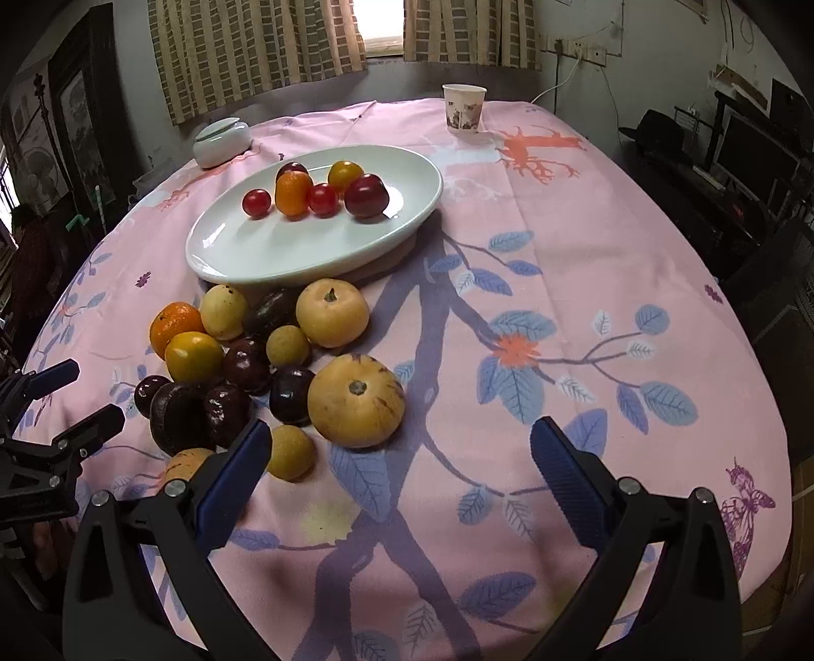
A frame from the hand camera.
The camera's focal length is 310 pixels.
Hit the pale lidded jar from its left side, as seen in the image: would it move toward the picture's middle? Answer: Yes.
Seen from the reverse side of a transparent slide of this photo, which side of the pale lidded jar is the big yellow fruit seen at <356, 402> on: left or right? Answer: Left.
